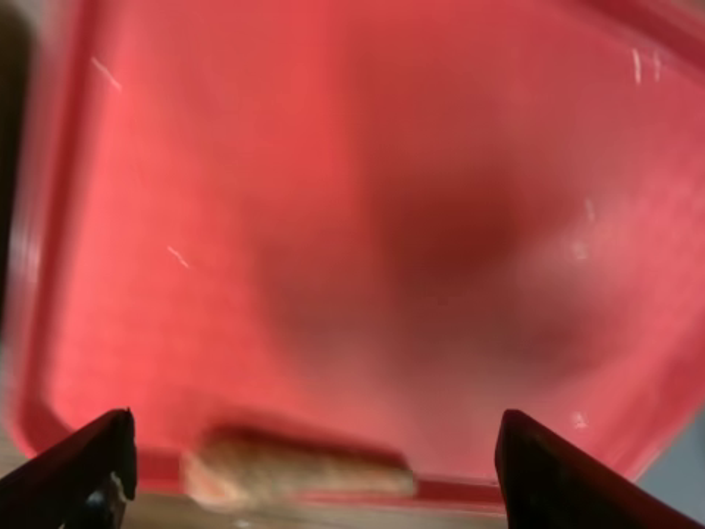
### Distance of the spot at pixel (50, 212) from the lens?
0.173 metres

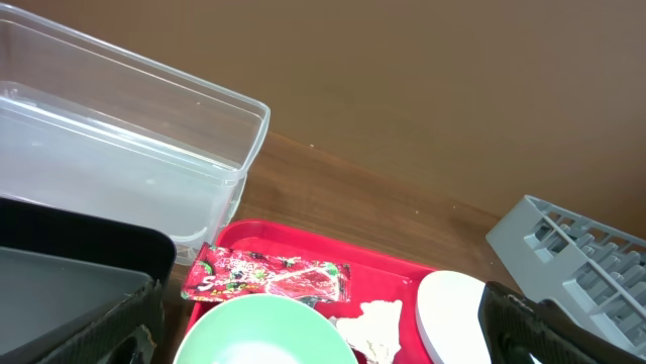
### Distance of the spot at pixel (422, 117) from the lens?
0.592 metres

